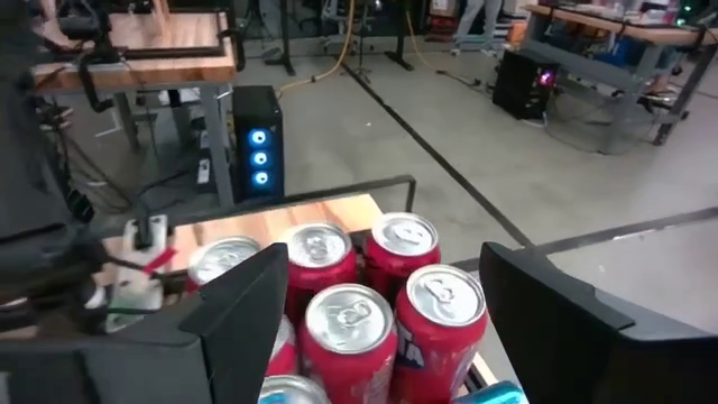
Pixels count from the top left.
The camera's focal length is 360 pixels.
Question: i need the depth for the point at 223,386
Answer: Close to 6.6 centimeters.

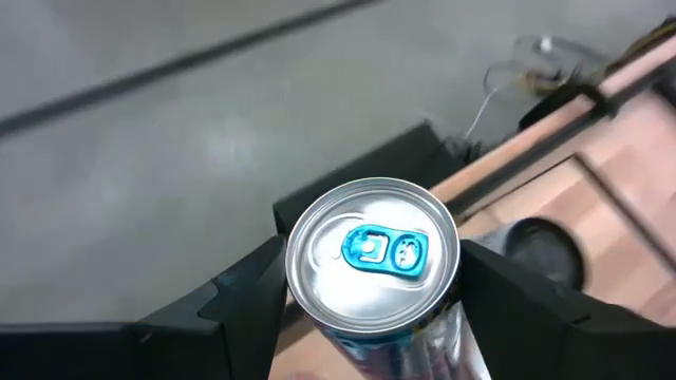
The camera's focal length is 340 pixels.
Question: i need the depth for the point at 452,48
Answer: Close to 161.7 centimeters.

